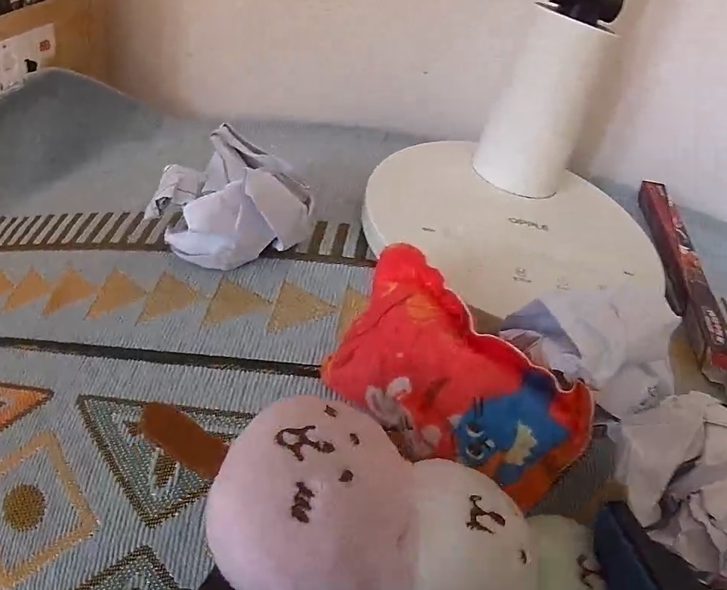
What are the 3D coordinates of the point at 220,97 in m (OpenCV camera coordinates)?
(-0.100, -0.136, 0.286)

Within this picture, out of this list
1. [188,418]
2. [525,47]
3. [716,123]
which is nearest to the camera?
[188,418]

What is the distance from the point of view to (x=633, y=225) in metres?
0.231

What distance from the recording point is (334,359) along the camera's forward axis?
0.148 metres

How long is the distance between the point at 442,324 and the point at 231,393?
73 mm

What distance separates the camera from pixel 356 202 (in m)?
0.234

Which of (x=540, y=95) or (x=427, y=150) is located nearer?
(x=540, y=95)

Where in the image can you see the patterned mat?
(37, 425)

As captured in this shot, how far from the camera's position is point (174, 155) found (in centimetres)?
25.8

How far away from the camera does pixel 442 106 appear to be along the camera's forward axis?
0.280 meters

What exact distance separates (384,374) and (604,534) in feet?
0.244

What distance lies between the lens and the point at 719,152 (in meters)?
0.260

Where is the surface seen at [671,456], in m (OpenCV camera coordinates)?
(0.076, 0.038, 0.092)

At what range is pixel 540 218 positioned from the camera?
21.7cm

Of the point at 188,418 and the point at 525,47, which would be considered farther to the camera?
the point at 525,47

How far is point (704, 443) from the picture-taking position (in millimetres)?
92

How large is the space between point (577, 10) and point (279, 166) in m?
0.151

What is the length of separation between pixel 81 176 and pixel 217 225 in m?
0.149
